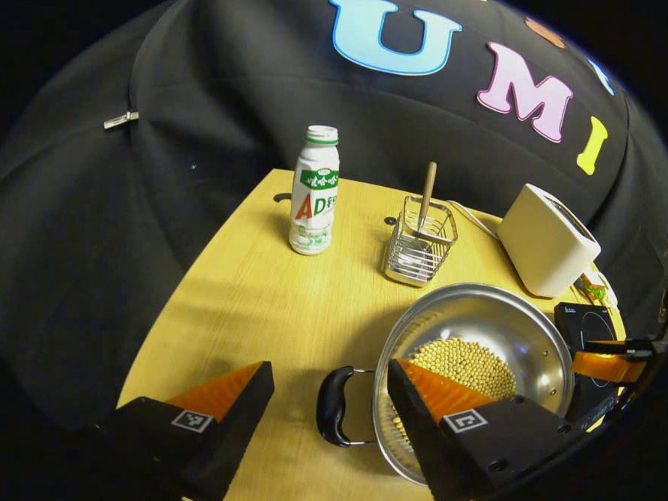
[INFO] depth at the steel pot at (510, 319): 25 cm.
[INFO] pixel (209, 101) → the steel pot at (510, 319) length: 80 cm.
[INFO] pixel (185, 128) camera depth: 47 cm.
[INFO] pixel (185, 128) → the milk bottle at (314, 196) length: 51 cm.
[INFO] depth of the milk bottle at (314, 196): 28 cm.
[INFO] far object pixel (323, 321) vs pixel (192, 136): Pixel (192, 136).
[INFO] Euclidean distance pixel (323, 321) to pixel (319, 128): 26 cm.
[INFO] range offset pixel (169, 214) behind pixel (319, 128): 29 cm.
